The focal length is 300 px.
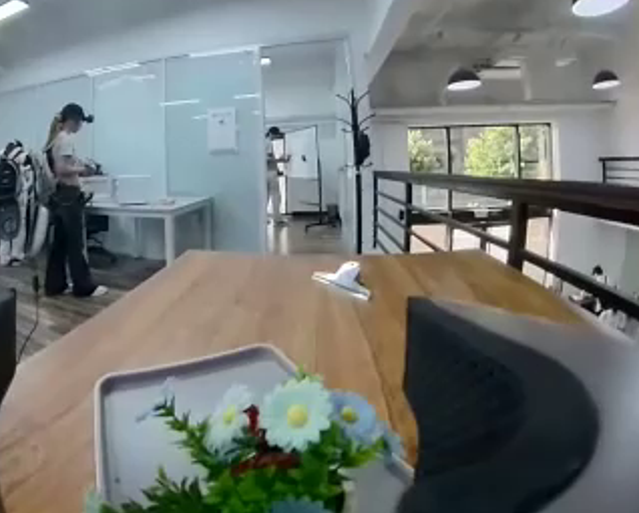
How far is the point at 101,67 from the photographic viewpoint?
2.618 meters

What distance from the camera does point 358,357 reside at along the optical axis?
0.545 metres

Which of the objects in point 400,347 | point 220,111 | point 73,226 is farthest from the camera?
point 220,111

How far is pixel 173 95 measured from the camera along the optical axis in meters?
2.792

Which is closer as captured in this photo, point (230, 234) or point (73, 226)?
point (73, 226)

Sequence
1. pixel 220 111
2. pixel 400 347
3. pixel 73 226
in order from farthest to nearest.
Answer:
pixel 220 111
pixel 73 226
pixel 400 347

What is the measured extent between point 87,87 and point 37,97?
1.100 m

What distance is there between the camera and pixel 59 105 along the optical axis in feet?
8.994

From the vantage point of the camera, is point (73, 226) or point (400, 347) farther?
point (73, 226)

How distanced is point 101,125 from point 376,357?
12.911 ft

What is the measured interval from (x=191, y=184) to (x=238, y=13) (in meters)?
2.041

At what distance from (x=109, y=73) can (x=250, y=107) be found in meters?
1.961

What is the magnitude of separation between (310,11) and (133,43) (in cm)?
220.5

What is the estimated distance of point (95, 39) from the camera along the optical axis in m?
2.501

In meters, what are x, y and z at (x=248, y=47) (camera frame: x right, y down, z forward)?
(-0.626, -2.178, 2.671)

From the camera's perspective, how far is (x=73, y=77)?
8.629 ft

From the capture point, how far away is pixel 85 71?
2.617 metres

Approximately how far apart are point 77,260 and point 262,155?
2.072 meters

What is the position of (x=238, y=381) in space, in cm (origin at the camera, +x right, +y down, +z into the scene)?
(-10.4, 18.1, 43.8)

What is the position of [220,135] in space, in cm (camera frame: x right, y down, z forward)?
(-101.4, -126.3, 295.8)

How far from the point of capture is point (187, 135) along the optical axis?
2.936m

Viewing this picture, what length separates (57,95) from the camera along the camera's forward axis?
269.7cm
